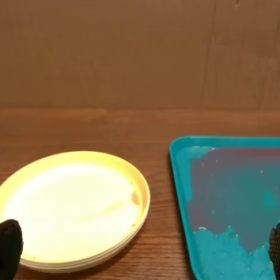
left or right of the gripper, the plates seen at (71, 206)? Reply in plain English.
To line up with the plates seen at (71, 206), the gripper must shift left.
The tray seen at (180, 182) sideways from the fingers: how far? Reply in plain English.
I need to move sideways to line up with the tray seen at (180, 182), and the move is 0.047 metres to the right.
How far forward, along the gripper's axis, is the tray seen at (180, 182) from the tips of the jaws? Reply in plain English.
Ignoring sideways offset, the tray seen at (180, 182) is ahead of the fingertips along the approach axis by 0.240 metres.
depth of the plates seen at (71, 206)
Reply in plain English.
Measured from the camera, the plates seen at (71, 206) are 0.320 metres away.
